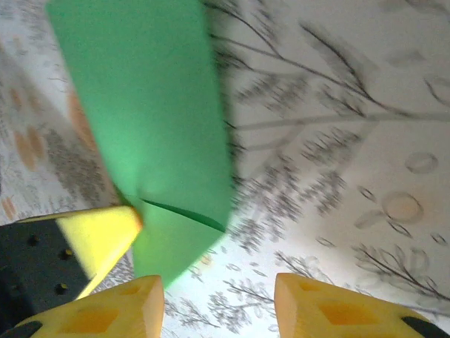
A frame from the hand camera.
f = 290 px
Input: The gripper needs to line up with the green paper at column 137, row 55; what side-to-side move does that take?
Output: 34 mm left
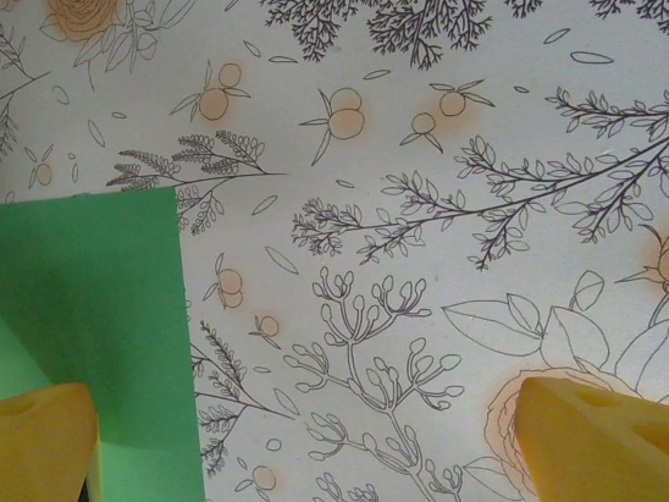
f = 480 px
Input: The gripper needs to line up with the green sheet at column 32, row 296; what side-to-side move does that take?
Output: 120 mm left
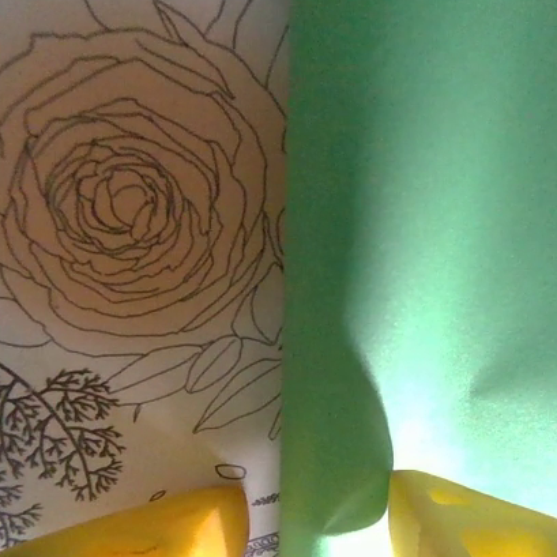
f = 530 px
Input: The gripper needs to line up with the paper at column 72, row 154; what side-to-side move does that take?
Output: 28 mm left
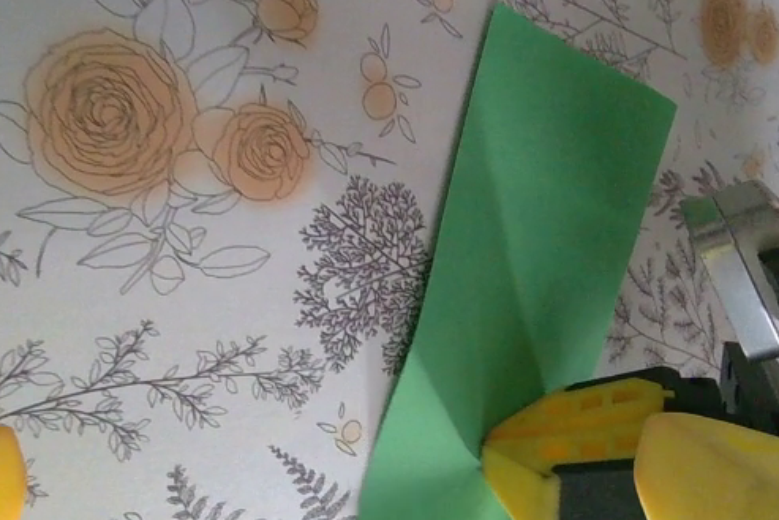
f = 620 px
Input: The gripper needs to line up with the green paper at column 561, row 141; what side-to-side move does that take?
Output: 91 mm right
